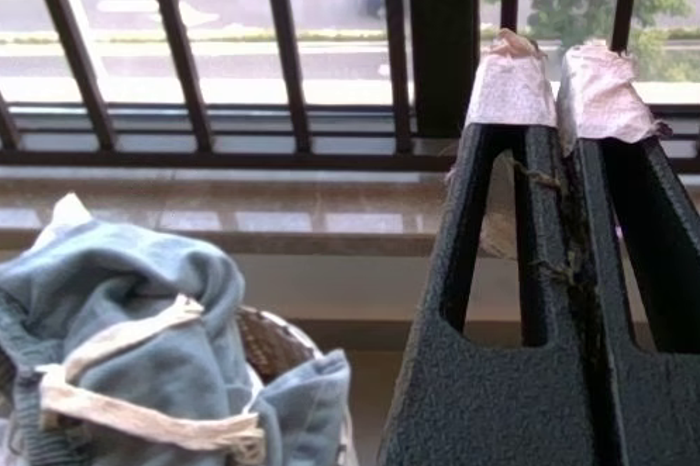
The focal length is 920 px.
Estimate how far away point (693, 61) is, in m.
1.119
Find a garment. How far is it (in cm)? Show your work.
Location: (97, 314)
Endpoints: (12, 401), (346, 405)
Size in pixels = √((346 - 12)² + (405 - 401)²) = 334 px
Physical size ≈ 29.4 cm
Distance from the camera = focal length · physical size / size in pixels = 920 · 29.4 / 334 = 81.0 cm
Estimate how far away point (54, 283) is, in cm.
86.1
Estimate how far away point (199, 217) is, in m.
1.178
